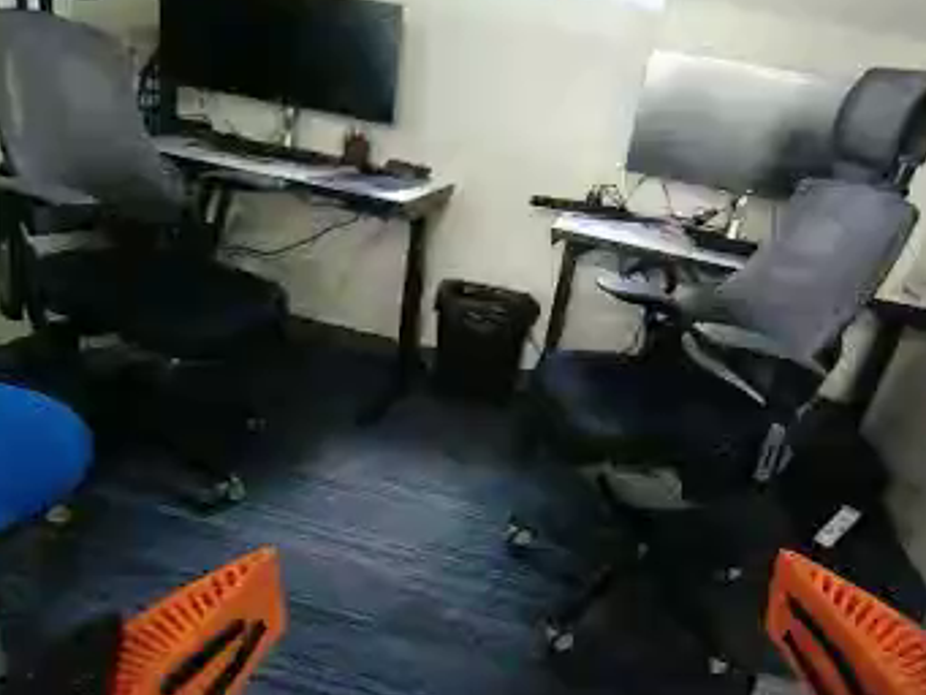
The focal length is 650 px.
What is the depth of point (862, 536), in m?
2.034
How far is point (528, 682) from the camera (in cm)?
134.6
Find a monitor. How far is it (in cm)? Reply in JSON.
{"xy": [308, 50], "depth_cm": 213.8}
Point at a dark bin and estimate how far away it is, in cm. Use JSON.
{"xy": [482, 321], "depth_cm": 235.5}
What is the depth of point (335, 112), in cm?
225.1
